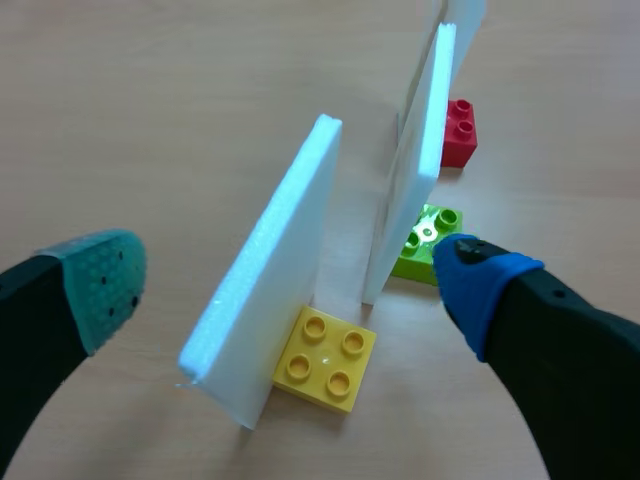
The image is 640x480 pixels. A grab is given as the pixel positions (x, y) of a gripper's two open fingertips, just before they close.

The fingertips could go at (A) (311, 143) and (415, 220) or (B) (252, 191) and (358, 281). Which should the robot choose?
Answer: B

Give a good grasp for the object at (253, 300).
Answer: [[230, 259], [324, 298]]

